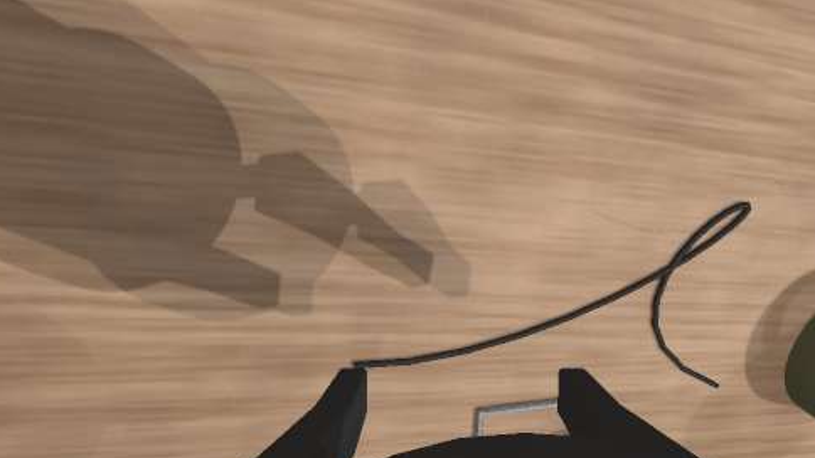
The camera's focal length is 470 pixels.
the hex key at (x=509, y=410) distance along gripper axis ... 87 millimetres
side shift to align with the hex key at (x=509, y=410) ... 30 millimetres to the right
